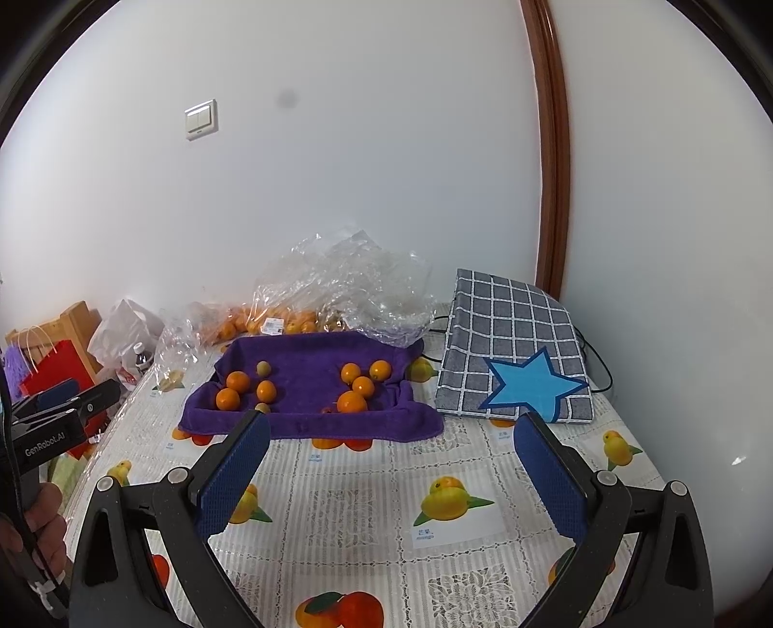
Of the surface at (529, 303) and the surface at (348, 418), the surface at (348, 418) is lower.
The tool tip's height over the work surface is 216 millimeters.
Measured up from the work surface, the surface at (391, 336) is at 41 millimeters.
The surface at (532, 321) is 53 millimeters above the work surface.
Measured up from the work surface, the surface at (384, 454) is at 0 millimeters.
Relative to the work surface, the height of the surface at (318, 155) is 366 millimeters.
